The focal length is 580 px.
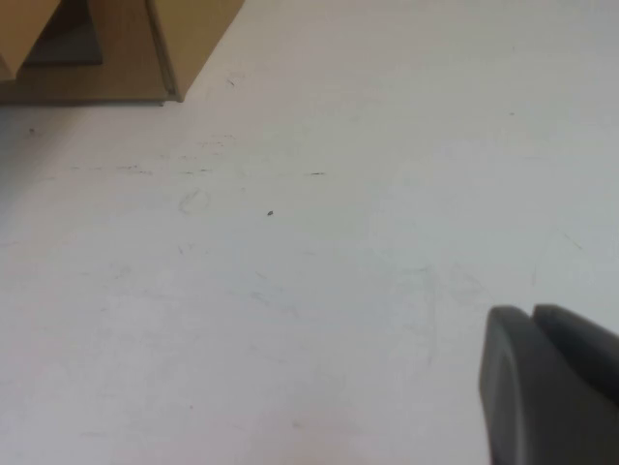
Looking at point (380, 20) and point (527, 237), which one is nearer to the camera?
point (527, 237)

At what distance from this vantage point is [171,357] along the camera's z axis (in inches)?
11.29

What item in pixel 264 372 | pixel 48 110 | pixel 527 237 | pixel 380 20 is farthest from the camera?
pixel 380 20

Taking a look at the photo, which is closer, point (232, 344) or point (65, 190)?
point (232, 344)

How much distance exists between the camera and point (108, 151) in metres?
0.440

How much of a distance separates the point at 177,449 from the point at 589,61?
0.423 meters

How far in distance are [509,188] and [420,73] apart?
16.6cm

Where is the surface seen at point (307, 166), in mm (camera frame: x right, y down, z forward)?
(4, -54, 398)

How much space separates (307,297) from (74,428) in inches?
4.94

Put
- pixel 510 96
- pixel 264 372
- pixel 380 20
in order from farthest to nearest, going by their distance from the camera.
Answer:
pixel 380 20, pixel 510 96, pixel 264 372

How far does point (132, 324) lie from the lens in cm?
30.7

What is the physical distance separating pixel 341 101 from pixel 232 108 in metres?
0.088

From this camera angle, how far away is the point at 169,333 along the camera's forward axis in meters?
0.299

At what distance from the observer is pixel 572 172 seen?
36.1 cm

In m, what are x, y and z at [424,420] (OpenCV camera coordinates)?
(0.052, 0.074, 0.247)

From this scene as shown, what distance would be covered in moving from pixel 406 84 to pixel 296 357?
277 mm

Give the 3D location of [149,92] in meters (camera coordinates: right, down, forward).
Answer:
(-0.124, -0.125, 0.480)

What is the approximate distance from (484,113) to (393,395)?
0.816 feet

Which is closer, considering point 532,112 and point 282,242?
point 282,242

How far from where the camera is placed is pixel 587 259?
0.307 m

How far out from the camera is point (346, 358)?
0.903ft

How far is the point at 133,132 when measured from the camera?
45.9cm

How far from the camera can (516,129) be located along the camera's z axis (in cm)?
40.4
